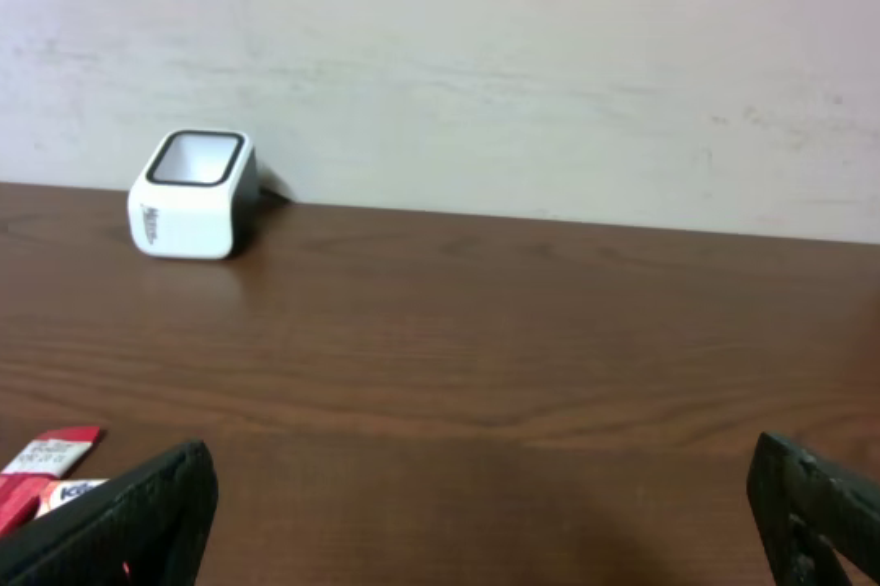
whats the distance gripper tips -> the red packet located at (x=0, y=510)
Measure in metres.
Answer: 0.277
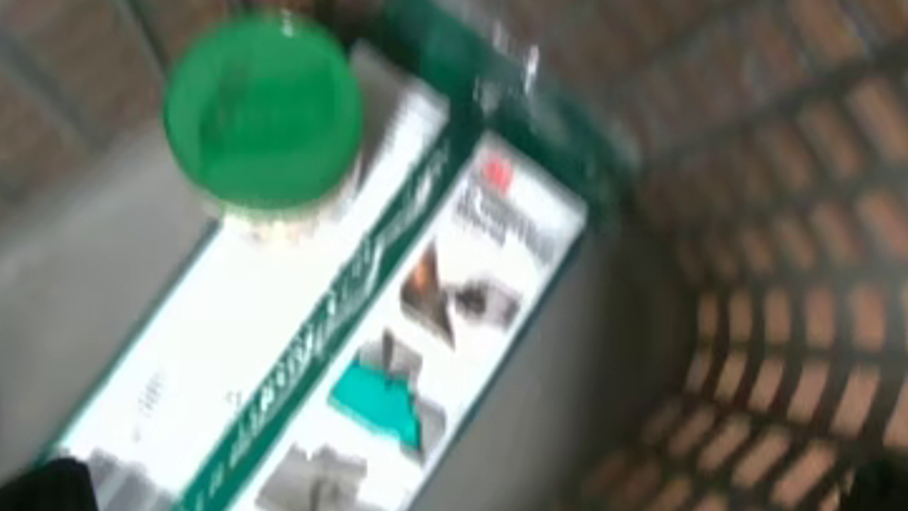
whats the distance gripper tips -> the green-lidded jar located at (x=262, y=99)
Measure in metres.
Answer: 0.203
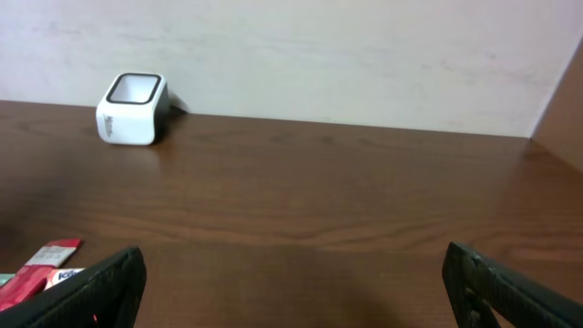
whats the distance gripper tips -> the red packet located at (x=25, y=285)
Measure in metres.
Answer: 0.277
